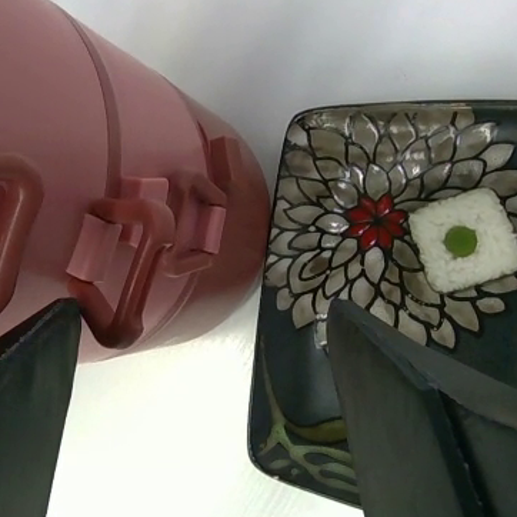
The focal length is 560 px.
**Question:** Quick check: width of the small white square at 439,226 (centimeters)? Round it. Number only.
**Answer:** 4

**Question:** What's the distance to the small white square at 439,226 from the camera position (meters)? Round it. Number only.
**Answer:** 0.25

